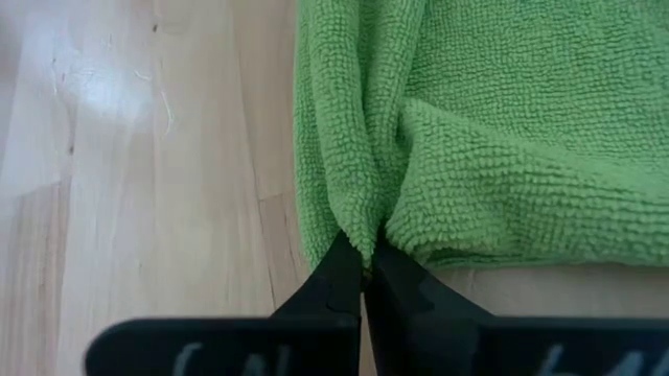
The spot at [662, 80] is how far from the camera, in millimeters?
101
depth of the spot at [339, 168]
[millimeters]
100
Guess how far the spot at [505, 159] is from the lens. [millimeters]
91
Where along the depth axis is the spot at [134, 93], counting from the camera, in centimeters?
13.8
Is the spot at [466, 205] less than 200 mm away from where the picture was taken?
Yes.
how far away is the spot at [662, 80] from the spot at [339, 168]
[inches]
4.0
